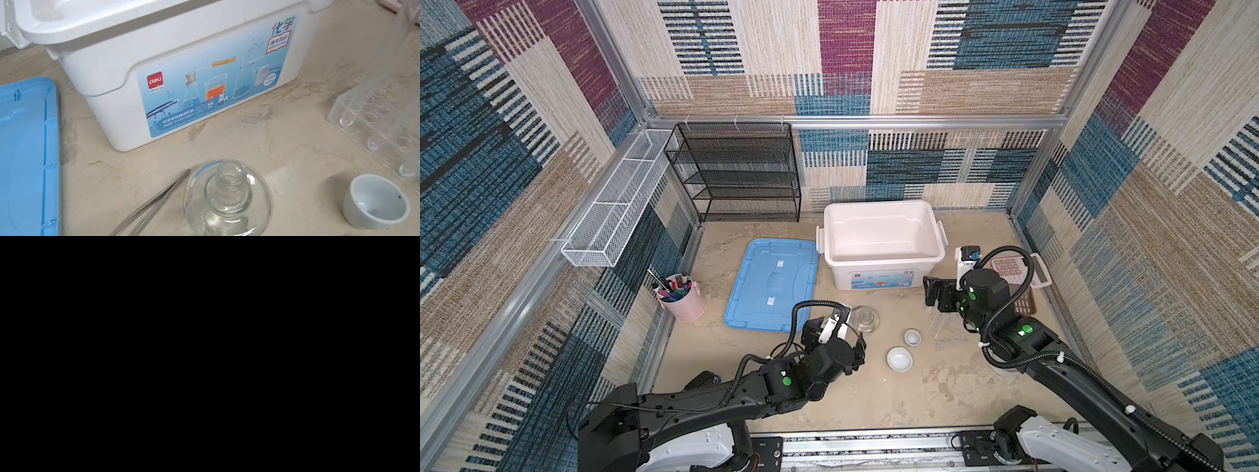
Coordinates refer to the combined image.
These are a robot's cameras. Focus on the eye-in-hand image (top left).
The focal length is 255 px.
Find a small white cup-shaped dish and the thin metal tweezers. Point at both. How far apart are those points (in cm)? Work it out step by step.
Small white cup-shaped dish: at (377, 202), depth ≈ 24.2 cm
Thin metal tweezers: at (151, 202), depth ≈ 28.1 cm
Gap across the image ≈ 22.0 cm
Depth gap = 28.1 − 24.2 = 3.9 cm
Distance = √(gap across the image² + depth gap²) = √(22.0² + 3.9²) = 22.3 cm
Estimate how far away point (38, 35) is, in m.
0.170
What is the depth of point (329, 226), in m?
0.249
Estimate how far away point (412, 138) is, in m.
0.293
